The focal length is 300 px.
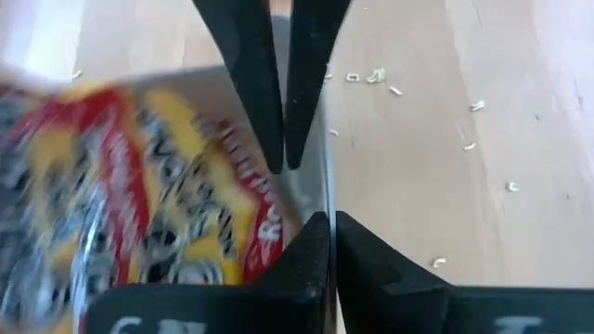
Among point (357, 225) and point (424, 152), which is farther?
point (424, 152)

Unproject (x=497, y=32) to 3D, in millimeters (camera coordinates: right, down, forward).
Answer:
(126, -88, 190)

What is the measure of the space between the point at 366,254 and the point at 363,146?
11.9 cm

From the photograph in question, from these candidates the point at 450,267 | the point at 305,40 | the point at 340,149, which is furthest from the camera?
the point at 340,149

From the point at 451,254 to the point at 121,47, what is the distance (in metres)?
0.275

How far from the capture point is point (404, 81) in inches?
7.50

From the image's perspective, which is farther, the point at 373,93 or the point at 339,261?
the point at 373,93

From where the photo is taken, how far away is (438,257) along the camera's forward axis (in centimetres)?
16.0

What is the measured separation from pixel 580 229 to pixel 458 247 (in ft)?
0.199

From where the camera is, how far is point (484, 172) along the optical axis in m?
0.168

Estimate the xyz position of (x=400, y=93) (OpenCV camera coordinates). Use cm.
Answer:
(6.3, -4.8, 18.8)

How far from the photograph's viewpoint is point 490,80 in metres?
0.182

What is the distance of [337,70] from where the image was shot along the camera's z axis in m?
0.200

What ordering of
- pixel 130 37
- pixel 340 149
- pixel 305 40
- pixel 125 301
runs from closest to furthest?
pixel 125 301
pixel 305 40
pixel 340 149
pixel 130 37

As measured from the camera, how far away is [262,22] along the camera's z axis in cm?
8.1

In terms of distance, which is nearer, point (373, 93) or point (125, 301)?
point (125, 301)

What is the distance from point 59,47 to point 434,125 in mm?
296

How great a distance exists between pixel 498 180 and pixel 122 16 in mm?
300

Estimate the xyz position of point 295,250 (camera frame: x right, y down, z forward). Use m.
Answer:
(-0.001, 0.020, 0.075)

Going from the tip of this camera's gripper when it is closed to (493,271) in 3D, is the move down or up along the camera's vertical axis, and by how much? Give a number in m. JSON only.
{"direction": "down", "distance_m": 0.033}

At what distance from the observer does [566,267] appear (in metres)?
0.150

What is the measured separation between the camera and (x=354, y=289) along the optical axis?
2.95 inches

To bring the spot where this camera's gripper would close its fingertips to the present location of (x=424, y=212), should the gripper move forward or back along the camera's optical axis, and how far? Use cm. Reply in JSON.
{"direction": "forward", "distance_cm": 5.8}

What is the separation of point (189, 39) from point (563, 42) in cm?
24.9

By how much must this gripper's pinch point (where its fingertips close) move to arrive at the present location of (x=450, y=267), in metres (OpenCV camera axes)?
(0.070, 0.033, 0.048)

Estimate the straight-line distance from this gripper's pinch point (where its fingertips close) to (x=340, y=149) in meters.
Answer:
0.083

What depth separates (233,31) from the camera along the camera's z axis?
3.22 inches
